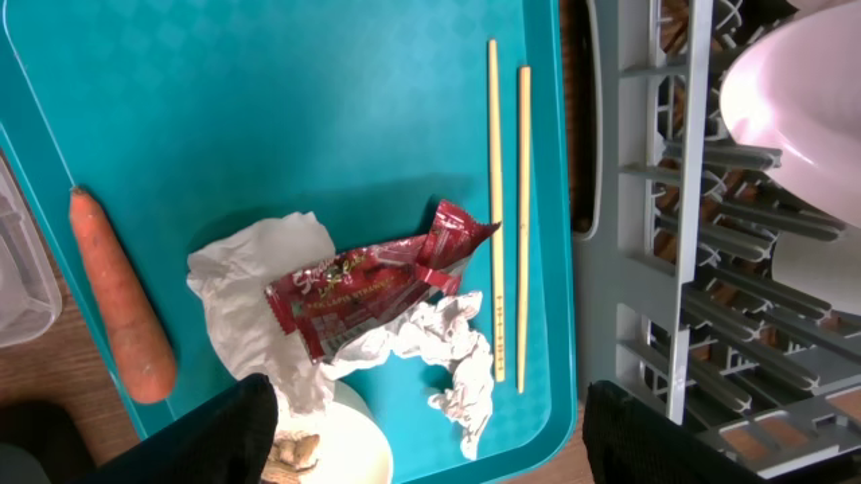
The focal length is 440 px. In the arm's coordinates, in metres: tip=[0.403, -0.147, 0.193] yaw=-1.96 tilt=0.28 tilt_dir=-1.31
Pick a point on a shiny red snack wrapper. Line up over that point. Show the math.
Shiny red snack wrapper: pixel (342, 296)
Spot straight below the gripper: (362, 211)
Gap right in the picture ~ -0.016 m
Gap up in the picture ~ -0.042 m
Picture right, in the arm's axes = (cos(yaw), sin(yaw)) = (cos(-1.96), sin(-1.96)) = (-0.379, -0.925)
Picture up, in the arm's axes = (-sin(yaw), cos(yaw)) = (0.925, -0.379)
Move = gap right * picture right + gap up * picture up = -0.016 * (-0.379, -0.925) + (-0.042) * (0.925, -0.379) = (-0.033, 0.031) m
New position = tip + move = (0.403, -0.147) + (-0.033, 0.031) = (0.370, -0.116) m
Distance to move = sqrt((-0.033)**2 + 0.031**2) = 0.045 m
Lined up already (within 0.02 m)? 0.045 >= 0.02, so no
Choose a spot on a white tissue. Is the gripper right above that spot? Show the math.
White tissue: pixel (273, 248)
Spot straight below the gripper: (362, 211)
Gap right in the picture ~ -0.054 m
Gap up in the picture ~ -0.017 m
Picture right, in the arm's axes = (cos(yaw), sin(yaw)) = (cos(-1.96), sin(-1.96)) = (-0.379, -0.925)
Picture up, in the arm's axes = (-sin(yaw), cos(yaw)) = (0.925, -0.379)
Move = gap right * picture right + gap up * picture up = -0.054 * (-0.379, -0.925) + (-0.017) * (0.925, -0.379) = (0.005, 0.056) m
New position = tip + move = (0.403, -0.147) + (0.005, 0.056) = (0.408, -0.091) m
Distance to move = sqrt(0.005**2 + 0.056**2) = 0.056 m
Lined up (within 0.02 m)? 0.056 >= 0.02, so no
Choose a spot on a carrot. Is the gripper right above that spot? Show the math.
Carrot: pixel (141, 351)
Spot straight below the gripper: (362, 211)
Gap right in the picture ~ -0.130 m
Gap up in the picture ~ -0.071 m
Picture right, in the arm's axes = (cos(yaw), sin(yaw)) = (cos(-1.96), sin(-1.96)) = (-0.379, -0.925)
Picture up, in the arm's axes = (-sin(yaw), cos(yaw)) = (0.925, -0.379)
Move = gap right * picture right + gap up * picture up = -0.130 * (-0.379, -0.925) + (-0.071) * (0.925, -0.379) = (-0.016, 0.147) m
New position = tip + move = (0.403, -0.147) + (-0.016, 0.147) = (0.387, 0.000) m
Distance to move = sqrt((-0.016)**2 + 0.147**2) = 0.148 m
Lined up (within 0.02 m)? 0.148 >= 0.02, so no
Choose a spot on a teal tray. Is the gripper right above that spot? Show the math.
Teal tray: pixel (232, 112)
Spot straight below the gripper: (362, 211)
Gap right in the picture ~ -0.070 m
Gap up in the picture ~ 0.061 m
Picture right, in the arm's axes = (cos(yaw), sin(yaw)) = (cos(-1.96), sin(-1.96)) = (-0.379, -0.925)
Picture up, in the arm's axes = (-sin(yaw), cos(yaw)) = (0.925, -0.379)
Move = gap right * picture right + gap up * picture up = -0.070 * (-0.379, -0.925) + 0.061 * (0.925, -0.379) = (0.083, 0.042) m
New position = tip + move = (0.403, -0.147) + (0.083, 0.042) = (0.486, -0.105) m
Distance to move = sqrt(0.083**2 + 0.042**2) = 0.093 m
Lined up (within 0.02 m)? 0.093 >= 0.02, so no
